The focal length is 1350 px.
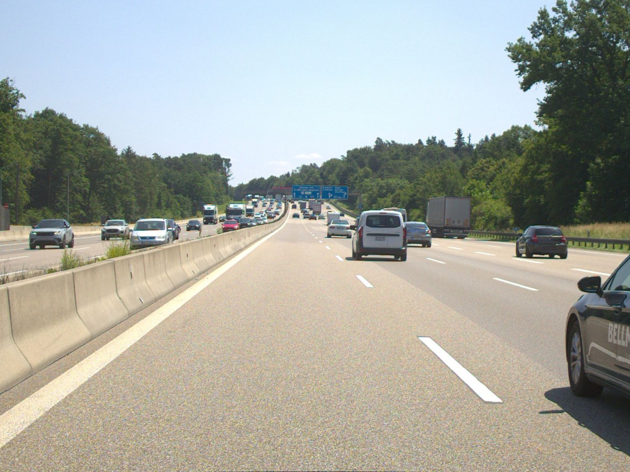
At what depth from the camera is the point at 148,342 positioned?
15643 mm

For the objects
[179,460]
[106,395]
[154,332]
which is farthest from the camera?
[154,332]

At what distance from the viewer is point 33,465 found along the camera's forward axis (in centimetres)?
804

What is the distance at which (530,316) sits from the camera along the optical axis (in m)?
20.8

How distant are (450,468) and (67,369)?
5594 millimetres

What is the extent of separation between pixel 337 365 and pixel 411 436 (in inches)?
173

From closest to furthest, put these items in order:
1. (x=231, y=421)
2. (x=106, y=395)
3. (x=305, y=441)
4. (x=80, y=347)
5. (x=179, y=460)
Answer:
1. (x=179, y=460)
2. (x=305, y=441)
3. (x=231, y=421)
4. (x=106, y=395)
5. (x=80, y=347)

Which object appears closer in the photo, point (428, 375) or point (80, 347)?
point (428, 375)

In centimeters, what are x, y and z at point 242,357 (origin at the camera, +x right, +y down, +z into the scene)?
(-76, 127, 1420)

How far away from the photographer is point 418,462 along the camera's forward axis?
328 inches

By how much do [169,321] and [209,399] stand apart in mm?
7520

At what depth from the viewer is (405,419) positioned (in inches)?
395

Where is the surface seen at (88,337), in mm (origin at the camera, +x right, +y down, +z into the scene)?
(-2525, 1126, 15061)

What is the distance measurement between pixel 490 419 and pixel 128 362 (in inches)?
183

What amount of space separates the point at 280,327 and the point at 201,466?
9755 mm

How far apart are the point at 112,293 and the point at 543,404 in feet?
26.6

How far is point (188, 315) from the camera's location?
1938cm

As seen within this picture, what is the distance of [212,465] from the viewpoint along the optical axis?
8.05m

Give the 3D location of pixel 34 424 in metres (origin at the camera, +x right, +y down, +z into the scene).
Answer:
(-1.98, 1.33, 9.51)

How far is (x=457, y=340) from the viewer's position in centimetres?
1660

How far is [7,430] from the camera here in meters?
9.25

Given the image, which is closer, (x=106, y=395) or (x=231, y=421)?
(x=231, y=421)

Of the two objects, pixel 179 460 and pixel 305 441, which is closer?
pixel 179 460
